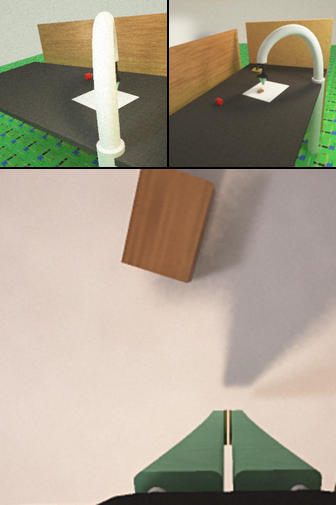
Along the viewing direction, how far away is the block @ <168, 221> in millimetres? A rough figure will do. 113 mm
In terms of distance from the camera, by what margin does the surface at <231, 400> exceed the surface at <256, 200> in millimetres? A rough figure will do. 24 mm
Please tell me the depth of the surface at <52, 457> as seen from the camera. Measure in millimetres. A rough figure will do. 170 mm
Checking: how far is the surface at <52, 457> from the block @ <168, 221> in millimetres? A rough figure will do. 135 mm
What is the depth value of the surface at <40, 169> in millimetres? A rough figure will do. 135 mm
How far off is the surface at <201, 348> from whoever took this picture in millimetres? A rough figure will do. 139 mm
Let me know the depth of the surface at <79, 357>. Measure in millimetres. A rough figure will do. 153 mm
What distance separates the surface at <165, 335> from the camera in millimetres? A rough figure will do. 141 mm
